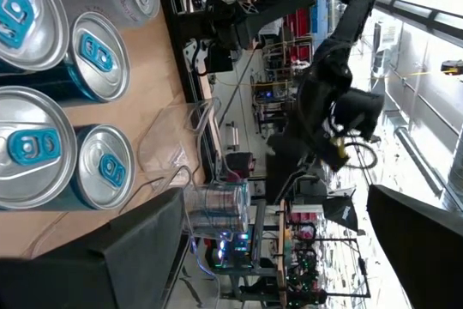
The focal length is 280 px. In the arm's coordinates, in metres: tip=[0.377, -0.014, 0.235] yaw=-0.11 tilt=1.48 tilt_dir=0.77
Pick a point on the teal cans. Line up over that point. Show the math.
Teal cans: at (25, 154)
Going straight down, the gripper lands at: (37, 212)
Error right in the picture ≈ -0.016 m
Error up in the picture ≈ 0.019 m
Picture right, in the arm's axes = (cos(yaw), sin(yaw)) = (cos(-0.11), sin(-0.11)) = (0.994, -0.110)
Picture up, in the arm's axes = (-sin(yaw), cos(yaw)) = (0.110, 0.994)
Move = error right × picture right + error up × picture up = -0.016 × (0.994, -0.110) + 0.019 × (0.110, 0.994) = (-0.014, 0.021) m
Target = tip + move = (0.377, -0.014) + (-0.014, 0.021) = (0.363, 0.007) m
Distance to move = √((-0.014)² + 0.021²) = 0.025 m
Lined up before moving (within 0.02 m)? 0.025 ≥ 0.02, so no
